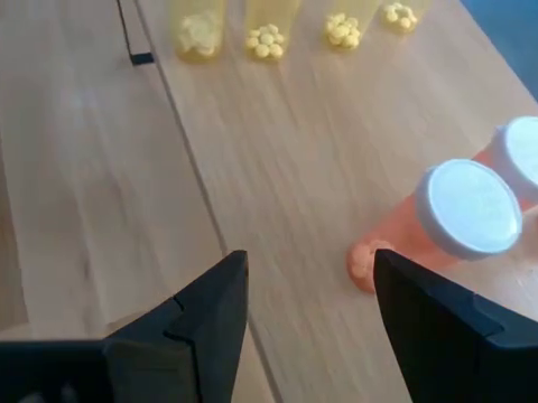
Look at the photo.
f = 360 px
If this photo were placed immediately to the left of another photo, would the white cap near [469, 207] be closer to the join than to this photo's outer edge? Yes.
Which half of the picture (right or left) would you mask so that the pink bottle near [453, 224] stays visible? Left.
